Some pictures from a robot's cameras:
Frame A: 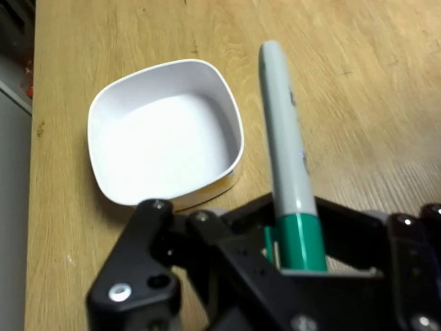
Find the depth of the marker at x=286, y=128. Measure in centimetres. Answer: 14.9
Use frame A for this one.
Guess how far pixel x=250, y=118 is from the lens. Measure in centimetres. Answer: 45.1
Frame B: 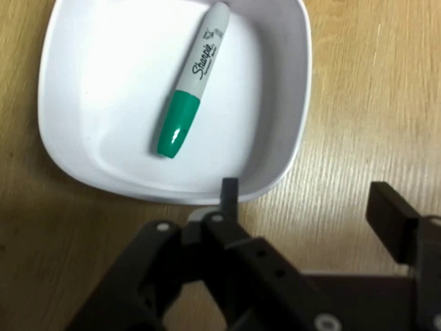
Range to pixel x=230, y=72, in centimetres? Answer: 29.8
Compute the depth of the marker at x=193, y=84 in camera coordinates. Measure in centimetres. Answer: 27.6
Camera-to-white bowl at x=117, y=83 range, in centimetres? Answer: 28.4
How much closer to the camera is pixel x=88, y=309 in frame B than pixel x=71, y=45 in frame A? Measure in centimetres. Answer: 48.2
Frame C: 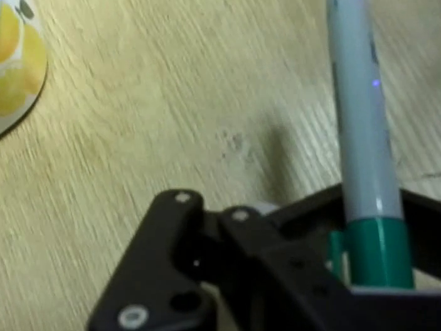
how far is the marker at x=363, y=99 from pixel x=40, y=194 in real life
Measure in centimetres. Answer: 17.8
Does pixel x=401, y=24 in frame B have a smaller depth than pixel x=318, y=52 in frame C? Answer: Nope.
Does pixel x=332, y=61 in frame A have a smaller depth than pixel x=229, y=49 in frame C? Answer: Nope.
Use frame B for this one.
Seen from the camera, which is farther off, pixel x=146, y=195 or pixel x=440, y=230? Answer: pixel x=146, y=195
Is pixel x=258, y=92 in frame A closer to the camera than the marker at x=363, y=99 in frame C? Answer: Nope.
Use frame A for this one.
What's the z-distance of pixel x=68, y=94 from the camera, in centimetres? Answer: 51.4
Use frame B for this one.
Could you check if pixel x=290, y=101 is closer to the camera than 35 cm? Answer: Yep.
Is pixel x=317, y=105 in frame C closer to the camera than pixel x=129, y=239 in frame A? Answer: Nope.
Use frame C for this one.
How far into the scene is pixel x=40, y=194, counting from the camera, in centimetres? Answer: 24.8
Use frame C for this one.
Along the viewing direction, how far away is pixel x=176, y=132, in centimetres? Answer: 24.9
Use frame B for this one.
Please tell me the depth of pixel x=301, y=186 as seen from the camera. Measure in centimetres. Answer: 29.4
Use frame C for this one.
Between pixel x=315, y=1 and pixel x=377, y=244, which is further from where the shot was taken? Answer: pixel x=315, y=1
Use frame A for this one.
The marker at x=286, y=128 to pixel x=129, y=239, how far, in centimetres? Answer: 8.2
